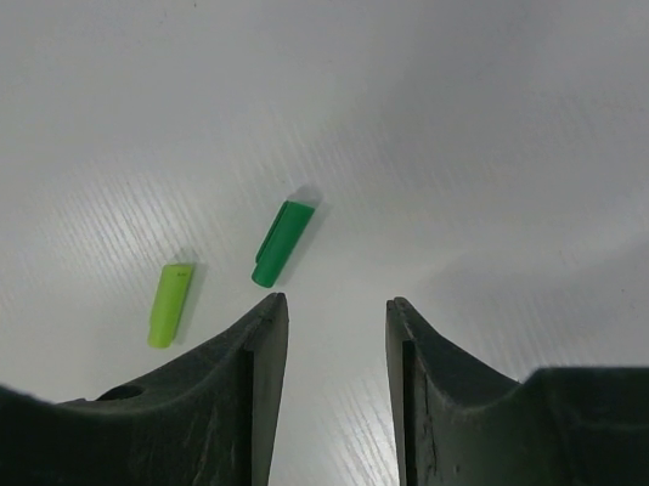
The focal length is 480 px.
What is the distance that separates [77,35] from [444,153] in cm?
18.3

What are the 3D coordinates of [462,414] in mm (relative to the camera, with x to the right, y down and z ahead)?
(18, 22, 60)

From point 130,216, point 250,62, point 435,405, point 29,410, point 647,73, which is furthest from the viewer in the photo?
point 130,216

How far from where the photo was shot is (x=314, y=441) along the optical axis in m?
0.224

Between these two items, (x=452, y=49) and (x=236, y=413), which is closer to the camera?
(x=236, y=413)

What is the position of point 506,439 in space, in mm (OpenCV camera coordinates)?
(18, 19, 45)

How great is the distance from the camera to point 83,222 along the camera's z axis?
0.797 feet

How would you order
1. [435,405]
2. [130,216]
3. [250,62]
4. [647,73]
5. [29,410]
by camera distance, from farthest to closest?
[130,216], [250,62], [647,73], [435,405], [29,410]

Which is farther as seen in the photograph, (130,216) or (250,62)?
(130,216)

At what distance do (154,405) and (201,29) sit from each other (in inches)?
7.79

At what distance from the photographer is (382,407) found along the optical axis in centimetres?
21.4

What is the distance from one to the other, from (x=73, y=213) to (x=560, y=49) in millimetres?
235

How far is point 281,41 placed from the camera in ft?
0.694

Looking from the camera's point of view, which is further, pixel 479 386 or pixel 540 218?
pixel 540 218

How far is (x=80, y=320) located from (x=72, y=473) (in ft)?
0.752

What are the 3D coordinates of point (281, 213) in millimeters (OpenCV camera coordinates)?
(-19, -13, 214)

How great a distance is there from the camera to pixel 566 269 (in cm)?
19.1

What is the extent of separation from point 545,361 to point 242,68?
184mm

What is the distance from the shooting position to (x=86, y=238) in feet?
0.798

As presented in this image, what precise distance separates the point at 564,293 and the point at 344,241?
0.096 meters

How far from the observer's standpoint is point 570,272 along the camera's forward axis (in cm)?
19.1

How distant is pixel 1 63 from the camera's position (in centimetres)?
24.6

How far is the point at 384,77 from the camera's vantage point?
20.2cm
